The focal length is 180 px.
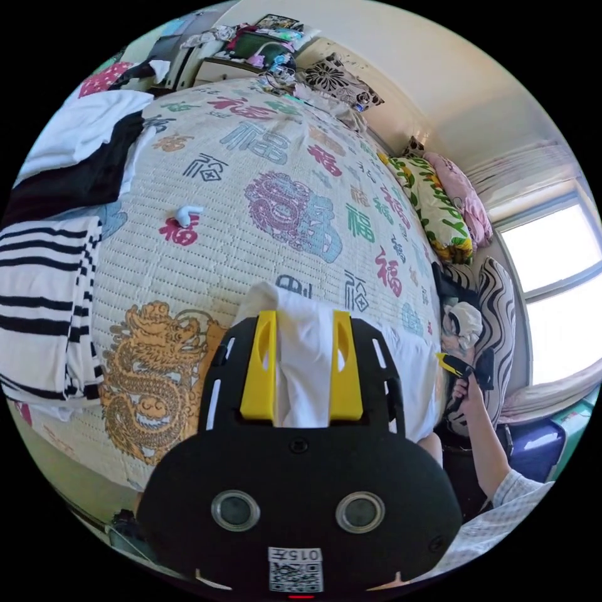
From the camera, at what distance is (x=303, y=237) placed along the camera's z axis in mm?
231

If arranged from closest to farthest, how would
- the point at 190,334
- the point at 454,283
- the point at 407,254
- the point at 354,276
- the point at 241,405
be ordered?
1. the point at 241,405
2. the point at 190,334
3. the point at 354,276
4. the point at 407,254
5. the point at 454,283

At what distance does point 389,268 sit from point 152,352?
1.361 feet

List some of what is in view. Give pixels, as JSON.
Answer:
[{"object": "white t-shirt", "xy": [411, 370]}, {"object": "striped garment", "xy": [43, 307]}]

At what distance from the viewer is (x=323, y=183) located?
302 mm

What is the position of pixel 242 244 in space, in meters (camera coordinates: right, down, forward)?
(-0.067, -0.071, 0.182)

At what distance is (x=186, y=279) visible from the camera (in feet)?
0.47

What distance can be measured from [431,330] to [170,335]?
602 millimetres

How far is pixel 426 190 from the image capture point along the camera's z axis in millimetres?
746

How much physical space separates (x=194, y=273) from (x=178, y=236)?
4.5 cm

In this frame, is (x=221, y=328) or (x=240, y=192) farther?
(x=240, y=192)

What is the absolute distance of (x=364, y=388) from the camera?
2.68 inches

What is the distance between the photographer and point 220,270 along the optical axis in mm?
164

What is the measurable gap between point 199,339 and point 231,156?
26.2cm

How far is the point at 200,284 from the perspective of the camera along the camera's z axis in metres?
0.15

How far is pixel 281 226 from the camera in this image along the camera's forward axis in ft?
0.71

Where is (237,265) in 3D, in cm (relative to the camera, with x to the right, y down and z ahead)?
(-6.9, -4.5, 17.5)

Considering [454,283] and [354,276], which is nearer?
[354,276]
